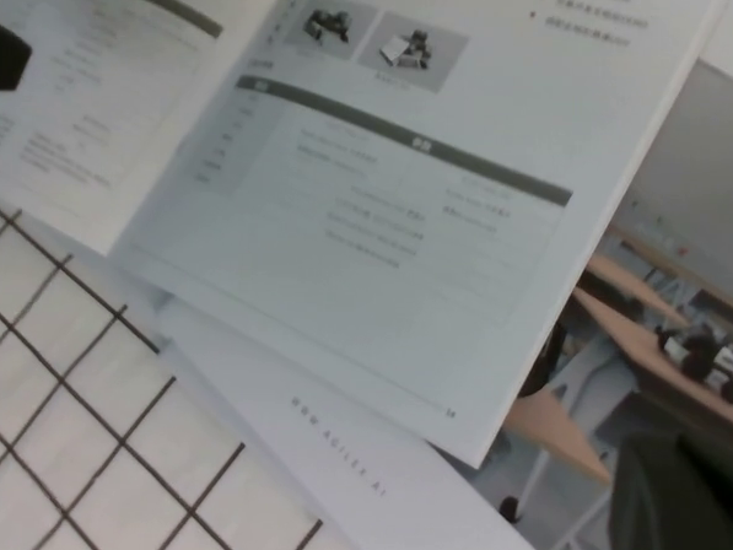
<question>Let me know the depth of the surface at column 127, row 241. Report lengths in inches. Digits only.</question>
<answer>14.6</answer>
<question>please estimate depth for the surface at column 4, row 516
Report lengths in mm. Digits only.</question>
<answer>340</answer>
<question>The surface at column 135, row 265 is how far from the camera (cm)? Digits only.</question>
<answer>36.2</answer>
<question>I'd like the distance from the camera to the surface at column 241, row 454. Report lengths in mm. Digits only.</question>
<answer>316</answer>
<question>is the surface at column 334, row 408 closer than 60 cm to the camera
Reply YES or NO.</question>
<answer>YES</answer>
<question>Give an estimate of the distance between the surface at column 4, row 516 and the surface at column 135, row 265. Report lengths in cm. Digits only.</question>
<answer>12.8</answer>
